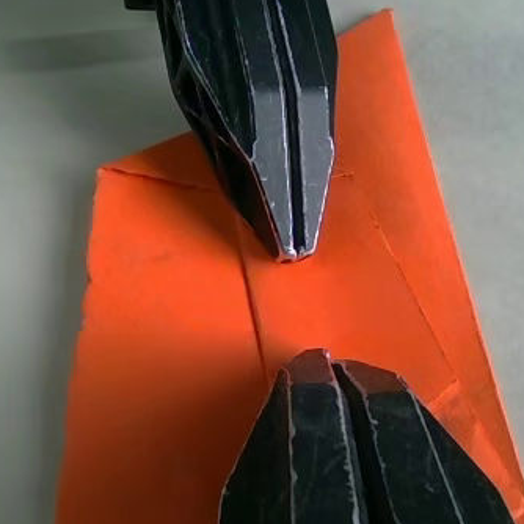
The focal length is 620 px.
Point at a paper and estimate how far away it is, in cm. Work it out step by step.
Location: (193, 320)
Opposite edges: (70, 402), (466, 287)
Span in the image = √((466 - 70)² + (402 - 287)²) = 412 px
Actual span ≈ 7.6 cm
Depth = focal length · actual span / span in the image = 620 · 7.6 / 412 = 11.4 cm
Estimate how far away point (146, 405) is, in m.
0.102
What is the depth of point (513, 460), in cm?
10.3
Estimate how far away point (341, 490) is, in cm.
6.3
